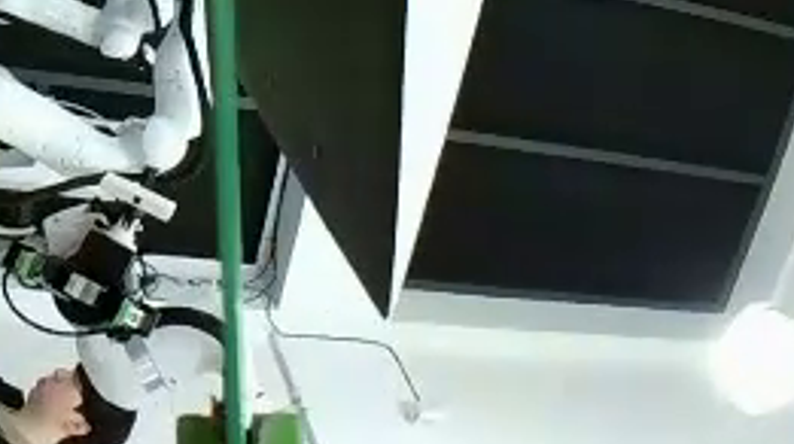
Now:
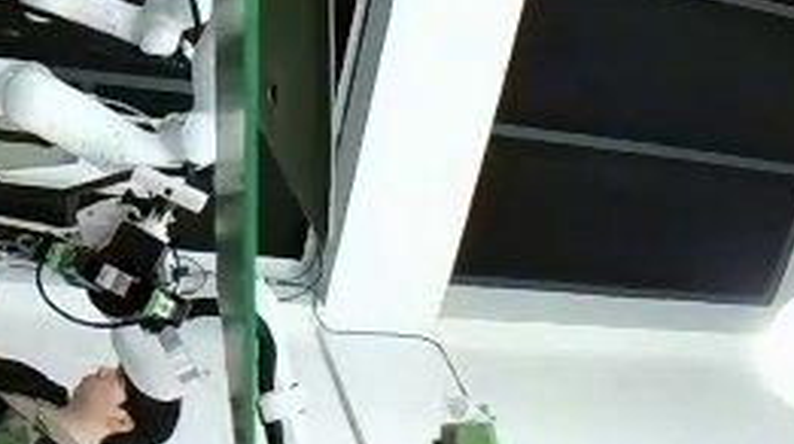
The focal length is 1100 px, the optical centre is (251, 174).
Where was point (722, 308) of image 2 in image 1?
[675, 315]
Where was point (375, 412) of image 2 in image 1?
[327, 416]
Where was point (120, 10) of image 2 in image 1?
[80, 13]
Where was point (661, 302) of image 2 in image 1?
[614, 308]
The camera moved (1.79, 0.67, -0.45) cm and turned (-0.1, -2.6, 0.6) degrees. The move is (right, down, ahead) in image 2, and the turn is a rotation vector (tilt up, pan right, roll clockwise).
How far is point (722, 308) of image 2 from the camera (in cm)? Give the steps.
Same point in image 1: (675, 315)
Lens distortion: too large to triangulate
Depth ≈ 602.1 cm
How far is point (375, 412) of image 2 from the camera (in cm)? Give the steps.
Same point in image 1: (327, 416)
Lens distortion: small
Corrected for the turn = (327, 416) rotated by (0.1, 2.6, -0.6) degrees = (380, 414)
Disparity in x = 380 - 375 = 5 px, too small to triangulate
Depth ≈ 484.6 cm
